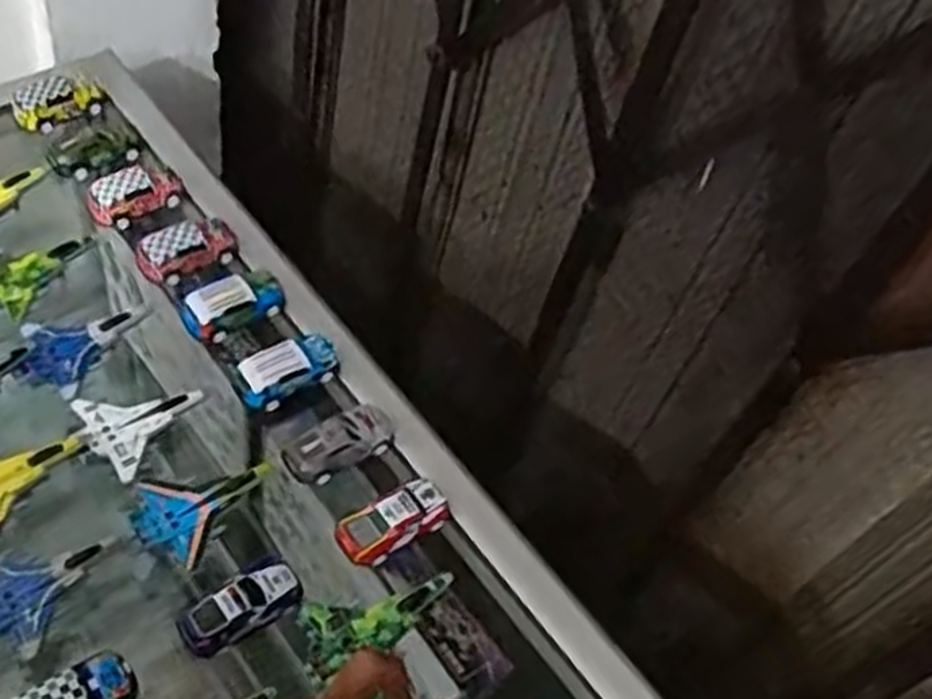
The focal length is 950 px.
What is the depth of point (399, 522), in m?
0.501
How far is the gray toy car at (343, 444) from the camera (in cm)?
53.3
